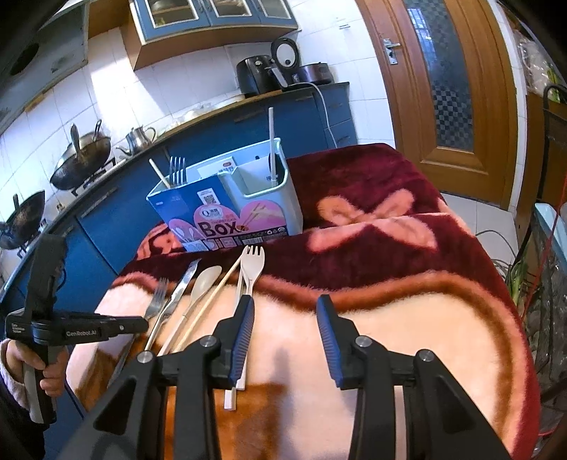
Prompt: Farther one, point (116,245) or point (449,187)?
Response: point (449,187)

Prompt: Please tell me the depth of point (311,317) as seen from the camera. Give it in mm.
Response: 169 mm

Prompt: If you stretched a string from point (116,245) straight to point (459,219), how long would it be, in mm?
Response: 847 mm

